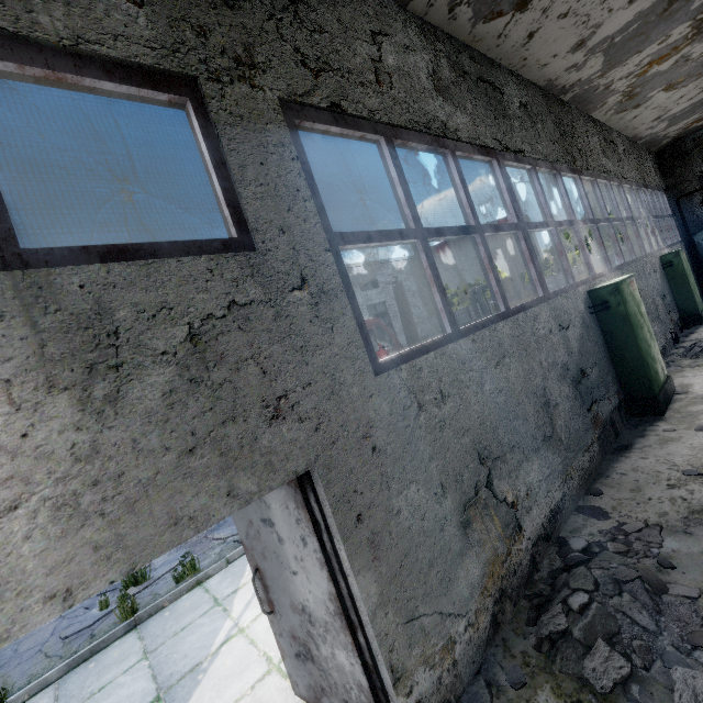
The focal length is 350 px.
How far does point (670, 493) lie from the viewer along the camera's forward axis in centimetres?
421

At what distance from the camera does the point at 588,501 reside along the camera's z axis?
4594mm

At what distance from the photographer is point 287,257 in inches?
105

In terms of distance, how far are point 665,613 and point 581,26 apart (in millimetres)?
8621

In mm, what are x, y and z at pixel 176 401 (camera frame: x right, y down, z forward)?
(-997, 284, 2000)

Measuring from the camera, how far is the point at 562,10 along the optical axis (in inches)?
222

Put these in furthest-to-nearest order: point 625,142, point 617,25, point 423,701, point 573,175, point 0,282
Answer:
point 625,142
point 573,175
point 617,25
point 423,701
point 0,282

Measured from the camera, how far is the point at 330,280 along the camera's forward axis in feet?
9.43

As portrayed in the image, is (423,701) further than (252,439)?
Yes

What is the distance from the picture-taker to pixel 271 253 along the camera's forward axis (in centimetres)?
259

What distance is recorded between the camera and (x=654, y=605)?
291 cm

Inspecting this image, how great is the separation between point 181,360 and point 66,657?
260 inches

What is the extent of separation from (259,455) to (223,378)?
1.76 ft

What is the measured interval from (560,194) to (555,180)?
32cm

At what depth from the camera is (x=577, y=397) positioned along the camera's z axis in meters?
5.31

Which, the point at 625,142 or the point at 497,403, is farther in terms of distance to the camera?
the point at 625,142

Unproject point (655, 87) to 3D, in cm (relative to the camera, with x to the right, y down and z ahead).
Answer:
(824, -716, 953)

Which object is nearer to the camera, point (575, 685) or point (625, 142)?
point (575, 685)

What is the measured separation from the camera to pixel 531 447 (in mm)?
4203

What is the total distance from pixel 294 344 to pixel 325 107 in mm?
2357

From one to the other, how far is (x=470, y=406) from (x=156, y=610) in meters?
6.10

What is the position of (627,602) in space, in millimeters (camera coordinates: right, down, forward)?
(2278, 2070, 2898)

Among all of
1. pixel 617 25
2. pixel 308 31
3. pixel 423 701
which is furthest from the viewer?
pixel 617 25
